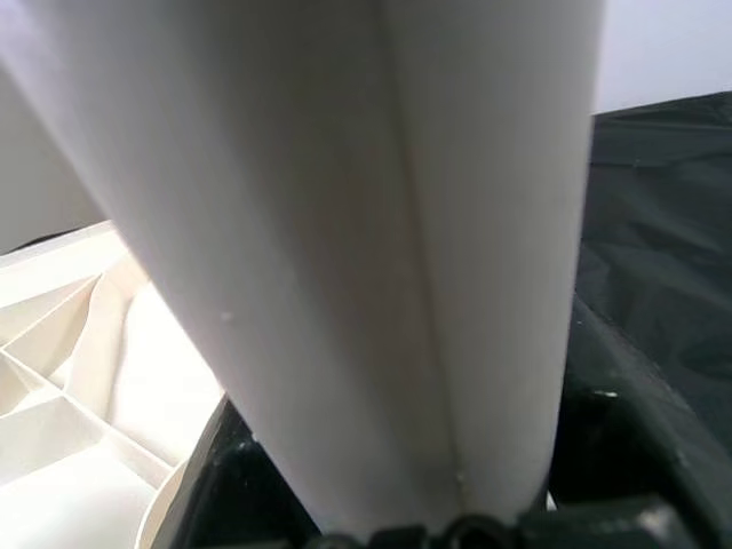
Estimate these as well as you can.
<question>I want to know how far the point at (292, 52) is from the camera. Tell me briefly.</question>
<answer>That's 0.04 m.</answer>
<question>I want to know how far the point at (509, 309) is from the camera. Tell me briefly.</question>
<answer>That's 0.06 m.</answer>
<question>I want to know how far the point at (283, 466) is from the camera. Tell me briefly.</question>
<answer>That's 0.07 m.</answer>
<question>I want to know how far the point at (175, 132) is from the camera. Tell me briefly.</question>
<answer>That's 0.04 m.</answer>
<question>I want to know how far the point at (335, 291) is from the camera. Tell me briefly.</question>
<answer>That's 0.05 m.</answer>
<question>I want to know how far the point at (375, 154) is from the camera. Tell me briefly.</question>
<answer>That's 0.04 m.</answer>
